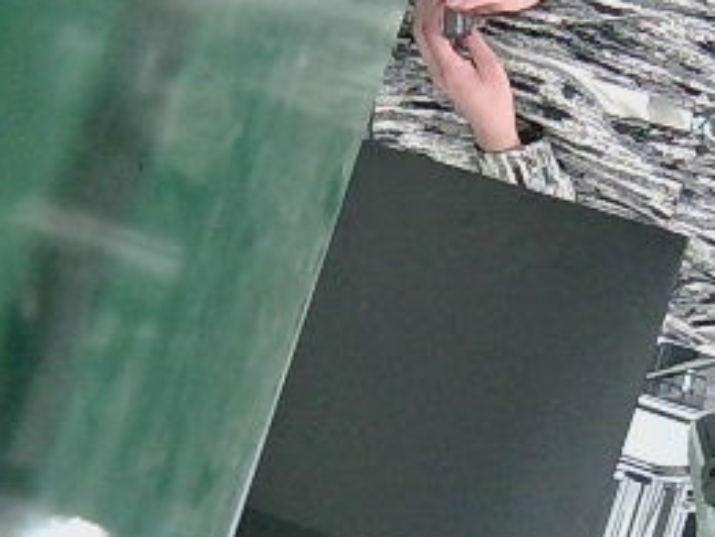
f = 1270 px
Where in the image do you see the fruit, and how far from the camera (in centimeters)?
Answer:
I can't find the fruit in this picture.
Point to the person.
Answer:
[661, 47]
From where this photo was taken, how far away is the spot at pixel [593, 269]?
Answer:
around 66.1 cm
